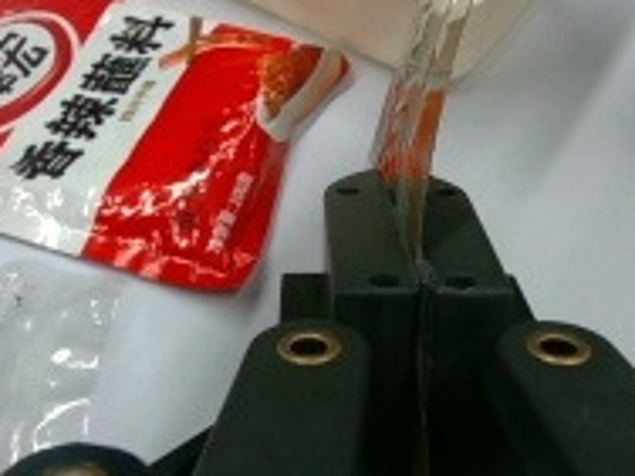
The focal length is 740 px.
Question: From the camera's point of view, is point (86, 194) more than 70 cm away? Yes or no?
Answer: No

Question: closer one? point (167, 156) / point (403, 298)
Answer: Point (403, 298)

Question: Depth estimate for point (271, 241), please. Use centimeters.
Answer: About 29.5 cm

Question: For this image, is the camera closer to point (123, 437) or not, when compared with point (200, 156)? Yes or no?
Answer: Yes

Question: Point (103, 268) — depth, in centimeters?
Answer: About 28.2 cm

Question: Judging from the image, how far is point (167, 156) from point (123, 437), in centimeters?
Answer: About 11.2 cm

